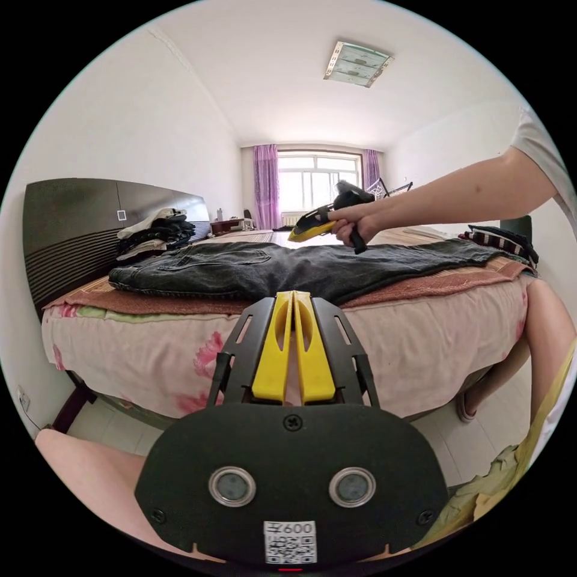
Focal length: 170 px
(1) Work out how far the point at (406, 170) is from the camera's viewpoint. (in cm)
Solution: Somewhere near 339.9cm.
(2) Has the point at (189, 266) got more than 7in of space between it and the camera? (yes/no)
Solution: yes
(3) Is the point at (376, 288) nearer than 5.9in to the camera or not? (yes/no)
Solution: no
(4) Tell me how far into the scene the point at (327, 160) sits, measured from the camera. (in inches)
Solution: Depth: 192.5in.
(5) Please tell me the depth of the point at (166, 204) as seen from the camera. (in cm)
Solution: About 173.0cm from the camera.
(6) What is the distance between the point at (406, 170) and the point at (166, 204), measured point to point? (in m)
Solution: Around 5.686m, point to point.
